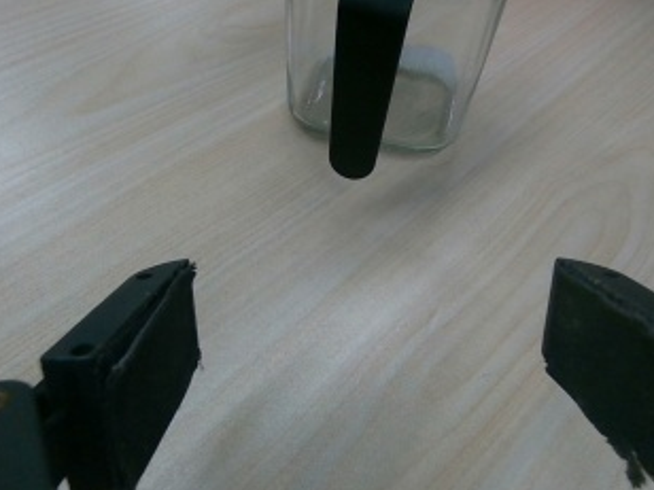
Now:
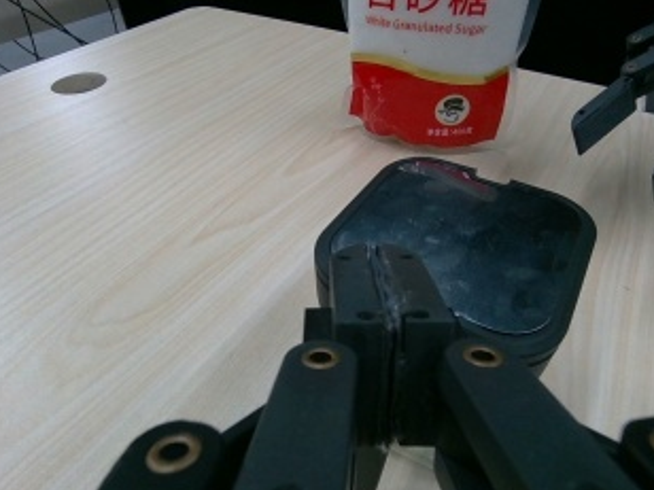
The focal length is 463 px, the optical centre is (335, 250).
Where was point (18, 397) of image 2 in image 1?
[155, 64]
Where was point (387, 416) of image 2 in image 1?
on the gripper
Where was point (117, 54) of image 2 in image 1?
out of view
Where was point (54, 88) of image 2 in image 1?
out of view
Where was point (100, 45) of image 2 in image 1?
out of view
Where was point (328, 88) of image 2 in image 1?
out of view
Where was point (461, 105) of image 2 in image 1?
out of view
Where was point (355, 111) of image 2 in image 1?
out of view
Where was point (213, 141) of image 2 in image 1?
out of view
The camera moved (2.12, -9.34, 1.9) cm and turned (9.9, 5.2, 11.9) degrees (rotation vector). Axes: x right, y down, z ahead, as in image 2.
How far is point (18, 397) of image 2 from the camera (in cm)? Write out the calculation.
Same point in image 1: (155, 64)
Lens distortion: small
With the camera's turn undone = (155, 64) rotated by (-9.9, -5.2, -11.9) degrees = (88, 190)
Shift in y = 190 − 397 = -207 px
Pixels from centre = 190 − 250 = -60 px
Depth = (focal length × move down − pixels from centre × move ahead) / shift = (463 × (-9.34) − (-60) × 1.9) / (-207) = (-4324.42 − (-114)) / (-207) = -4210.42 / (-207) = 20.3 cm
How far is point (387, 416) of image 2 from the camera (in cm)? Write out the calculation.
Same point in image 1: it moves with the camera, so can't triangulate
Depth by eye ≈ 8.2 cm
